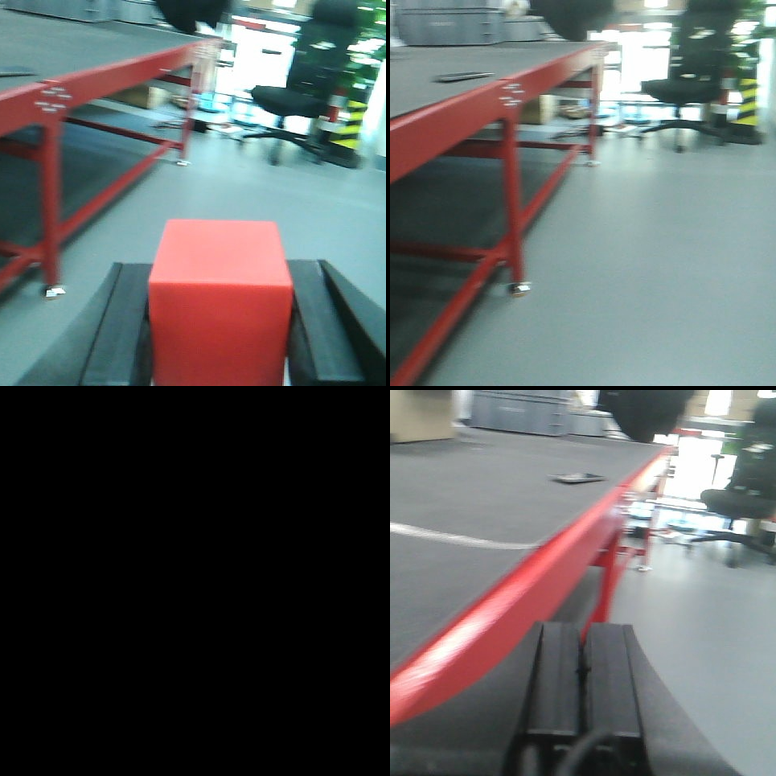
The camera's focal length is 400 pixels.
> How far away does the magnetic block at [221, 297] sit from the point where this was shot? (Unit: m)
0.090 meters
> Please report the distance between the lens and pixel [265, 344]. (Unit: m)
0.094 meters
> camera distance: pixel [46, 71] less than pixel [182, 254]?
no
